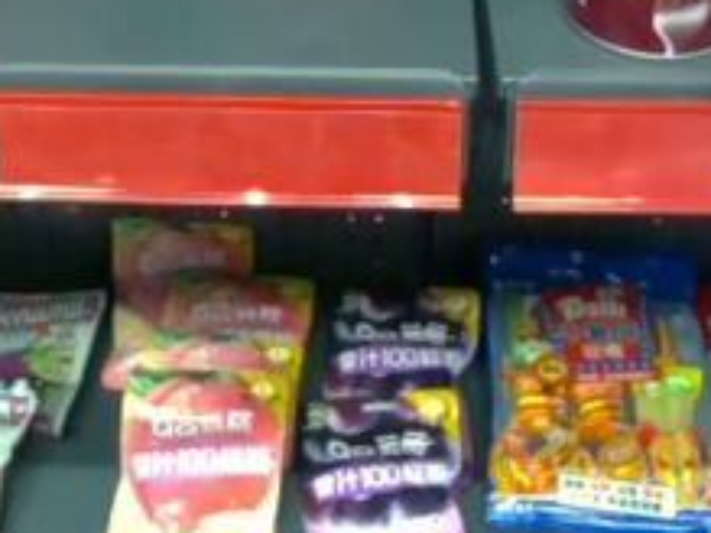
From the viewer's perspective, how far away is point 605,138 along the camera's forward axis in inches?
14.85

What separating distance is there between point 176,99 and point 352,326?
0.440 metres

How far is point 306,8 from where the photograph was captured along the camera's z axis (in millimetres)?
412

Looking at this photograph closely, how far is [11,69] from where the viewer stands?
15.01 inches

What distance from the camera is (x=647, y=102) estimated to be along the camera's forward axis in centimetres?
37.4

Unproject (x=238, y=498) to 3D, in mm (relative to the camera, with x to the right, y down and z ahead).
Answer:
(-75, 147, 694)

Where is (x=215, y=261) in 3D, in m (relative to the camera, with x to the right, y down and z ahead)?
(-0.108, -0.005, 0.830)

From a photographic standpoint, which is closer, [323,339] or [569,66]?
[569,66]

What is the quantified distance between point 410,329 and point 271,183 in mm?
422

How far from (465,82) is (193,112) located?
0.098m

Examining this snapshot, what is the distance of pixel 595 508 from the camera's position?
2.258 feet

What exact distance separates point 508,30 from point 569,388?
0.386 m

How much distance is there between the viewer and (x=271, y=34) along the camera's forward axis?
1.305ft

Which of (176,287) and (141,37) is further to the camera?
(176,287)

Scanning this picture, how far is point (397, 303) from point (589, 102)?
448mm

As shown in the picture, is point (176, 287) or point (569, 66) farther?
point (176, 287)

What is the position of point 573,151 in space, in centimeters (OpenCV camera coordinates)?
(7.7, -4.1, 38.0)

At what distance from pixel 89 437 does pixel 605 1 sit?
50.3cm

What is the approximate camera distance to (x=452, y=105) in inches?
14.82

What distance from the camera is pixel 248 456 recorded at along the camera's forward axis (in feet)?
2.313

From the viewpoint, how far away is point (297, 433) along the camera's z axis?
744mm
